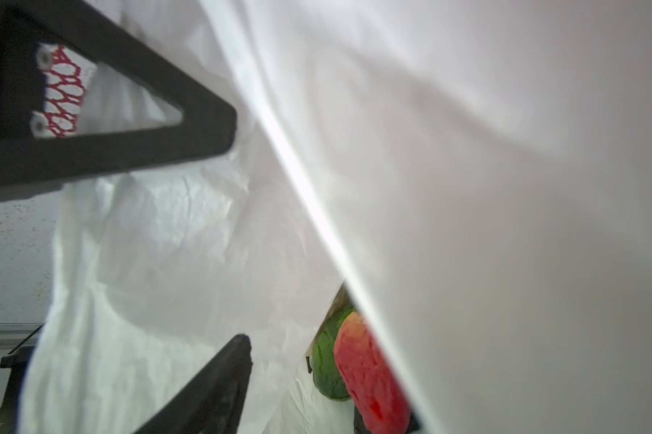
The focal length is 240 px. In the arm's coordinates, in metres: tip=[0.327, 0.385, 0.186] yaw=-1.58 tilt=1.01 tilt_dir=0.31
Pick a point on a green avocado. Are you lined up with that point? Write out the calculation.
Green avocado: at (329, 383)
Going straight down, the gripper lands at: (394, 345)
Error right in the image ≈ -0.073 m
Error up in the image ≈ -0.027 m
Image right, in the arm's axes = (cos(yaw), sin(yaw)) = (cos(-1.58), sin(-1.58)) = (-0.009, -1.000)
Image up, in the arm's axes = (-sin(yaw), cos(yaw)) = (1.000, -0.009)
Move = error right * image right + error up * image up = -0.073 * (-0.009, -1.000) + (-0.027) * (1.000, -0.009) = (-0.026, 0.073) m
New position = tip + move = (0.327, 0.385) + (-0.026, 0.073) = (0.301, 0.458) m
Length of the move = sqrt((-0.026)^2 + 0.073^2) = 0.077 m
Lined up (within 0.02 m)? 0.077 >= 0.02, so no
